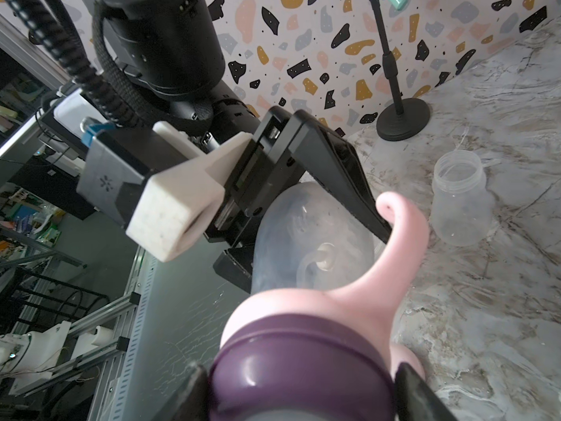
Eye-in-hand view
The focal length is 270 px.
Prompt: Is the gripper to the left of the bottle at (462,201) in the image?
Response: yes

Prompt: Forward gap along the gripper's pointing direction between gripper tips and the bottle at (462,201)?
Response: 25.2 cm

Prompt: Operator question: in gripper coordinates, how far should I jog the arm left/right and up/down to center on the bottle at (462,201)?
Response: 19.9 cm right / 3.4 cm down

